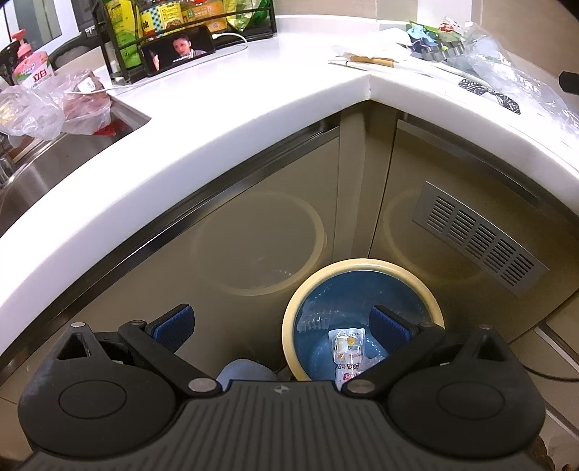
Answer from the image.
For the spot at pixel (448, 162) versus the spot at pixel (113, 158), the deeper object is the spot at pixel (448, 162).
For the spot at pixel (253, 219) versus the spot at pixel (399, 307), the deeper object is the spot at pixel (399, 307).
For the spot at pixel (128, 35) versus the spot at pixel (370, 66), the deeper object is the spot at pixel (128, 35).
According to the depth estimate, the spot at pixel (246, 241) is 314 mm from the camera.
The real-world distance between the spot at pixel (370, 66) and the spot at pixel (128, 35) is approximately 475 mm.
